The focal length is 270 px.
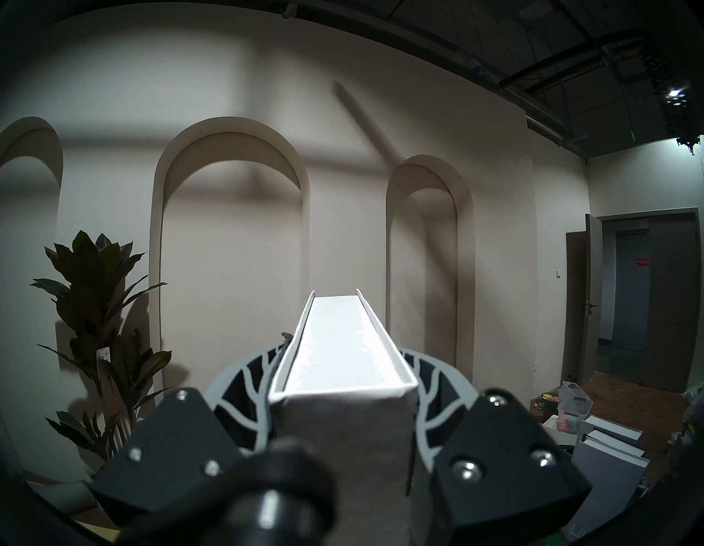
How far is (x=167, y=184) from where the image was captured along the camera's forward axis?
4.503 ft

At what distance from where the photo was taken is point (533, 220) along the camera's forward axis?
2.27 meters

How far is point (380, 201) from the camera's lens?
5.452 ft

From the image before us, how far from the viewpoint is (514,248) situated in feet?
7.06

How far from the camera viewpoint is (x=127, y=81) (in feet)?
3.60

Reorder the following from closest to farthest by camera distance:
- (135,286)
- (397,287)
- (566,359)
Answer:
(135,286) → (397,287) → (566,359)

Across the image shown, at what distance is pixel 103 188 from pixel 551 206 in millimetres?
3929

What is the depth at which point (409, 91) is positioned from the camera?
1766mm

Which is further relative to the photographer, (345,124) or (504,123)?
(504,123)

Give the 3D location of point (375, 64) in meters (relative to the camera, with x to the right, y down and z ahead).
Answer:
(0.204, -1.400, 1.661)

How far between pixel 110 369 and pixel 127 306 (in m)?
0.30

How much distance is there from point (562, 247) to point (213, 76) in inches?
146.58

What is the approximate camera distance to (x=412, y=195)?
1.99 metres

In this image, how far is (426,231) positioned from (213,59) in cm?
177.7

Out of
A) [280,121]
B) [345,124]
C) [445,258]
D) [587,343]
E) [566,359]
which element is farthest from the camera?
[566,359]

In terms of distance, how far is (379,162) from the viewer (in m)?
1.66

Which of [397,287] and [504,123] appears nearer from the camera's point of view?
[397,287]

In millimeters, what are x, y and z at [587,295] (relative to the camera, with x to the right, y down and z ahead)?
(2828, 278, 2713)

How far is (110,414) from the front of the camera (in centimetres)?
101.0

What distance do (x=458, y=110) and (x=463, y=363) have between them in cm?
199.6

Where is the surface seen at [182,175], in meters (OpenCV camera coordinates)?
(-0.912, -0.536, 1.403)

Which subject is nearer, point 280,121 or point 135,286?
point 135,286

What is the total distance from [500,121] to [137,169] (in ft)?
8.88
